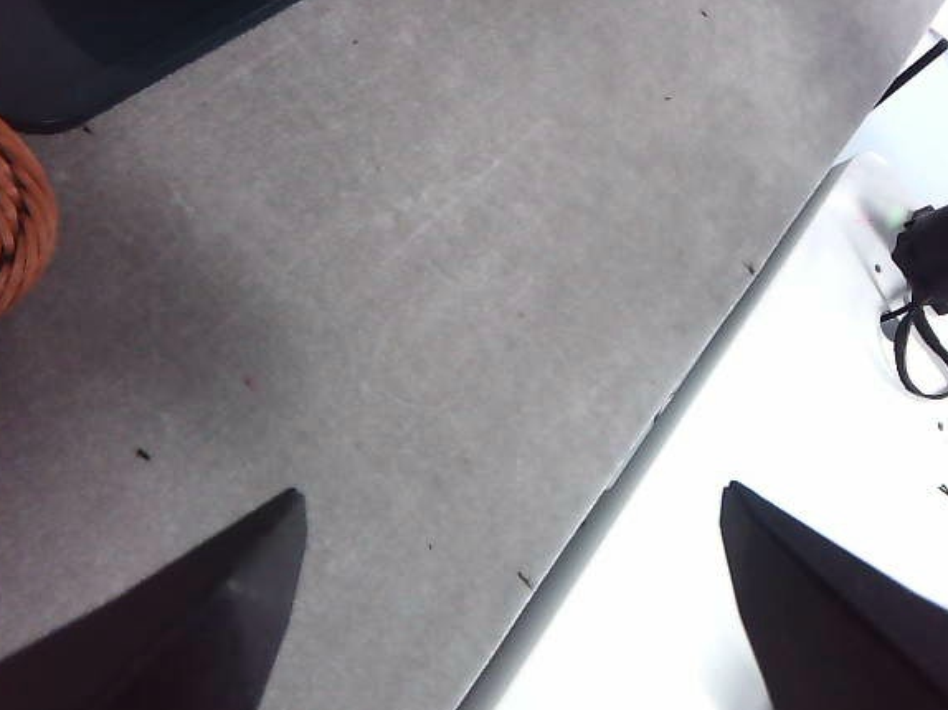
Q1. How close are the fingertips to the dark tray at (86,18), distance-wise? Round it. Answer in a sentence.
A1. From the end effector fingertips to the dark tray it is 0.27 meters.

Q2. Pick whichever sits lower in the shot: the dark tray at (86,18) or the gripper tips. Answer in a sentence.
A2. The gripper tips are lower in the shot.

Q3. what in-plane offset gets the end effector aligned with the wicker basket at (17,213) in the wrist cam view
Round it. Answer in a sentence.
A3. The sideways and vertical offset from the gripper's axis to the wicker basket is 0.14 meters left and 0.03 meters up.

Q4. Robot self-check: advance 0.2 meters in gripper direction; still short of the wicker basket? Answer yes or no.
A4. No.

